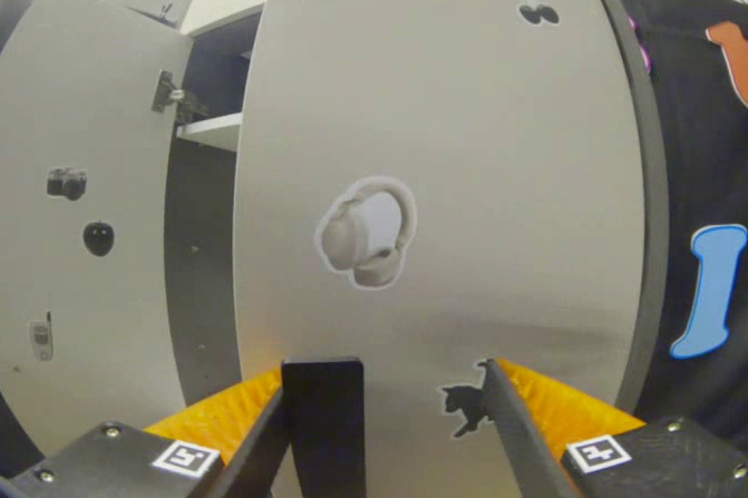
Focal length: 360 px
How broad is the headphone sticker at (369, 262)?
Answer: 3.8 centimetres.
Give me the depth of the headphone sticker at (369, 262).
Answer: 14.3 centimetres.
